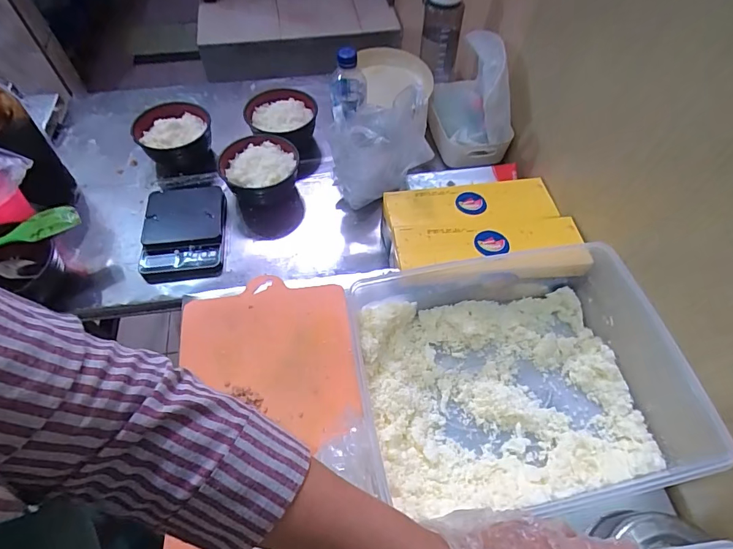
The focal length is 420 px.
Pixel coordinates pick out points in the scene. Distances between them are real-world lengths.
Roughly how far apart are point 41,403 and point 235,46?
1595 millimetres

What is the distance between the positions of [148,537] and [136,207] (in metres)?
0.534

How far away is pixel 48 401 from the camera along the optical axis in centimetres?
21.9

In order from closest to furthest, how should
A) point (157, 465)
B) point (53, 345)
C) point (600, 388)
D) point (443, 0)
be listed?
point (53, 345) → point (157, 465) → point (600, 388) → point (443, 0)

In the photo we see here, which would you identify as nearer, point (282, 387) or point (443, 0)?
point (282, 387)

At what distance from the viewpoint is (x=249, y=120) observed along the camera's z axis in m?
0.824

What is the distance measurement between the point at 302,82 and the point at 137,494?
2.978ft

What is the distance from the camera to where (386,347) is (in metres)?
0.551

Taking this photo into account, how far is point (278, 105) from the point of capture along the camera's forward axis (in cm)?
84.8

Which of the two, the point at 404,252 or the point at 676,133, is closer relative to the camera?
the point at 676,133

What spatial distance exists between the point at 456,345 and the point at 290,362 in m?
0.237

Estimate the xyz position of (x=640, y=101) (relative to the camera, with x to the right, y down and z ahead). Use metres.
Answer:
(0.344, -0.217, 0.525)

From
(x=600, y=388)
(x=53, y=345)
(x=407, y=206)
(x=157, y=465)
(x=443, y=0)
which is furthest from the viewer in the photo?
(x=443, y=0)

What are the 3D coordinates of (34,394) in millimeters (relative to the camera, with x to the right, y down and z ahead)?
(-170, 61, 214)

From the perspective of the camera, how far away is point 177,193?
773 mm

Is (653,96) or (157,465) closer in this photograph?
(157,465)

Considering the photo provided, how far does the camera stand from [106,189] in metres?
0.797

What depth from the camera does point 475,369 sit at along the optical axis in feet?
1.915

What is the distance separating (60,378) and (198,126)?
0.696 meters

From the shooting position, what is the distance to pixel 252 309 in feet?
2.055

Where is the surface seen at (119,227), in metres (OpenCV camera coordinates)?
(-0.437, -0.084, 0.739)

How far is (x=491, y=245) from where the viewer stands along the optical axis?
61.6 cm

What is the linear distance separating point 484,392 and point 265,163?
0.523 meters
